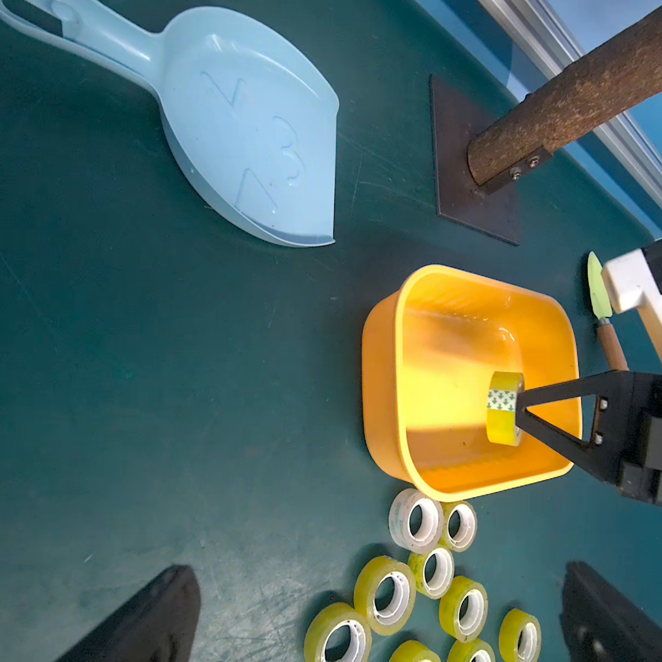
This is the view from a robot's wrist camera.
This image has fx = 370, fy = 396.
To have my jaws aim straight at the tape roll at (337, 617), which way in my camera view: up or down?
Shift down, then it points at the tape roll at (337, 617).
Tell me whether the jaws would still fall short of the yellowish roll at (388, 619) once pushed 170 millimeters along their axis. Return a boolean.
False
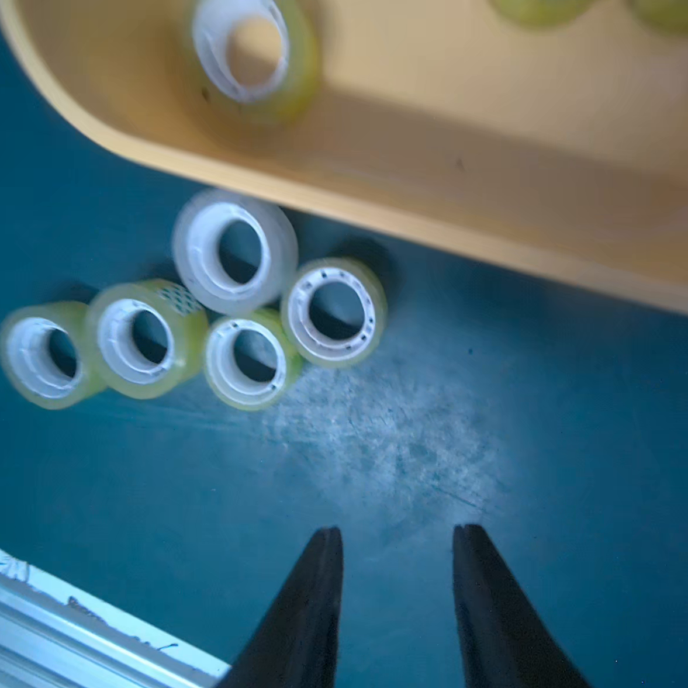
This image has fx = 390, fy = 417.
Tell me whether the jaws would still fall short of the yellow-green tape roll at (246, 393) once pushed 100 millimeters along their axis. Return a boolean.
False
